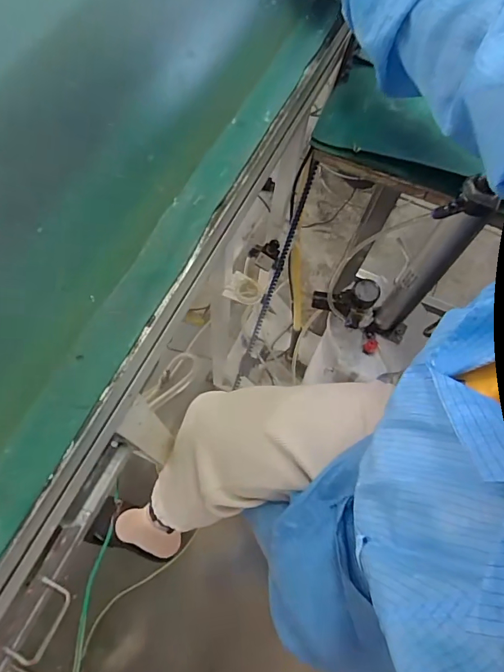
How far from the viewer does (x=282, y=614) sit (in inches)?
20.21

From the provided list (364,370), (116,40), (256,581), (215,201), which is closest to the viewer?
(215,201)

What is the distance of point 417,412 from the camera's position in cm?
28.9

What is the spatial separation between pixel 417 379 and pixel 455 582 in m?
0.162

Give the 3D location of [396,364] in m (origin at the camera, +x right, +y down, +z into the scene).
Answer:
(0.242, 0.047, 0.696)

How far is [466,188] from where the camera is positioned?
43.5 centimetres

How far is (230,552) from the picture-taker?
113.9cm

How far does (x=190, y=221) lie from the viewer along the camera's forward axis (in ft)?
1.286

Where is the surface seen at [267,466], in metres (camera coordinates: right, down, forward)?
(0.019, 0.158, 0.507)

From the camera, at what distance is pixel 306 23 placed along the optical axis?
0.508 m

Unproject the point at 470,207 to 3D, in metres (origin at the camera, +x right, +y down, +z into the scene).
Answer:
(0.229, -0.135, 0.438)

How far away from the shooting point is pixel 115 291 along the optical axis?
0.354 m

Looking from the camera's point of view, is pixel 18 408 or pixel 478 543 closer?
pixel 478 543

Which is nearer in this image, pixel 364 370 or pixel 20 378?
pixel 20 378

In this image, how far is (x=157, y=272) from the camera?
1.198 feet

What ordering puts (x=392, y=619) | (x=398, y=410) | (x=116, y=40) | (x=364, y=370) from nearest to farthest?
(x=392, y=619) → (x=398, y=410) → (x=116, y=40) → (x=364, y=370)

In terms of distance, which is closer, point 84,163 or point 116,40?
point 84,163

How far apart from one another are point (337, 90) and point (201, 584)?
3.703ft

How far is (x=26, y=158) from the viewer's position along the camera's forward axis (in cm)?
40.9

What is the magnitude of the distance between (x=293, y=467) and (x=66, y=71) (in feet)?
1.675

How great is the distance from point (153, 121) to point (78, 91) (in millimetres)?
84

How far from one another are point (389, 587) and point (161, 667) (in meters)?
0.983

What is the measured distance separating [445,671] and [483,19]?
45.4 cm
